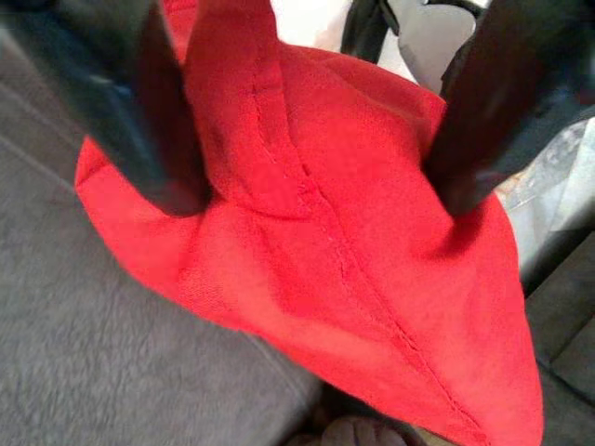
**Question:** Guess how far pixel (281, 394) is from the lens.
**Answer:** The depth is 238 mm.

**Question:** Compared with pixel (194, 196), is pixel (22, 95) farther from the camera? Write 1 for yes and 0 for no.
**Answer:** 1

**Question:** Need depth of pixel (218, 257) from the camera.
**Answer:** I'd say 94 mm.

